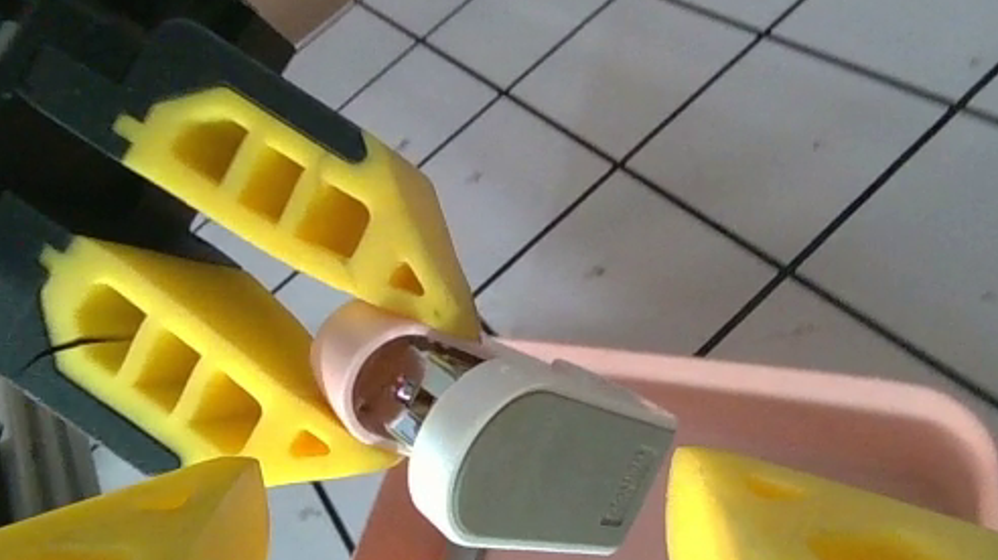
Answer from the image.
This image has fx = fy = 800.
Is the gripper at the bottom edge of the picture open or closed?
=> The gripper is open, with a wide gap between its yellow fingers.
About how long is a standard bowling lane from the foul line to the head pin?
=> About 18 metres (60 feet)
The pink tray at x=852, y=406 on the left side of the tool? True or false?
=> false
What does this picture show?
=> Yellow gripper fingers with black mounts are seen near a pink and pale grey object with shiny metal parts, above a pink tray on a white tiled floor with dark lines.
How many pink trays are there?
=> Just one
